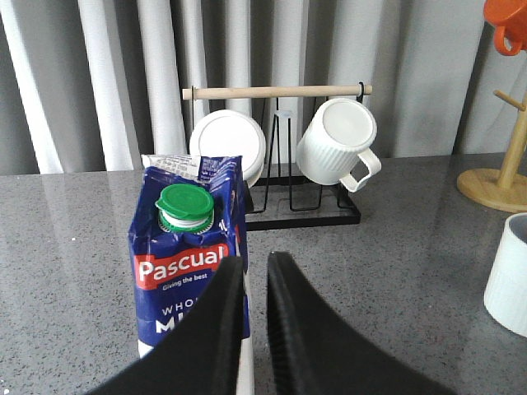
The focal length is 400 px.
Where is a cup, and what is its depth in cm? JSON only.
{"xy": [341, 132], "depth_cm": 48.2}
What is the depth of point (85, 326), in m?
0.396
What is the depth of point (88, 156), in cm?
71.7
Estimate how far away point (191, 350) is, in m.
0.068
